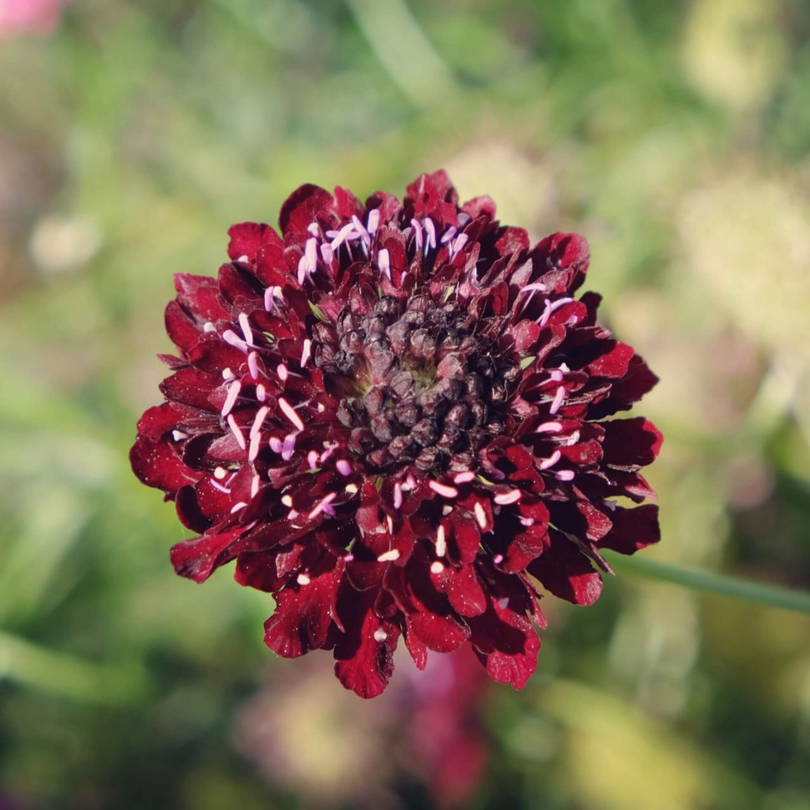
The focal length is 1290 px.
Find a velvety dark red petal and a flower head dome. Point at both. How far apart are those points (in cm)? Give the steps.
Velvety dark red petal: pixel (364, 646), depth ≈ 12.1 cm
Flower head dome: pixel (402, 430), depth ≈ 12.0 cm
Gap across the image ≈ 2.1 cm
Depth gap = 12.1 - 12.0 = 0.1 cm
Distance = sqrt(gap across the image^2 + depth gap^2) = sqrt(2.1^2 + 0.1^2) = 2.1 cm
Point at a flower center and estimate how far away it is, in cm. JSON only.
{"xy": [414, 382], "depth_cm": 12.2}
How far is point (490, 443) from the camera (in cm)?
12.0
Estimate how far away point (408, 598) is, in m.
0.12
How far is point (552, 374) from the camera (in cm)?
11.9
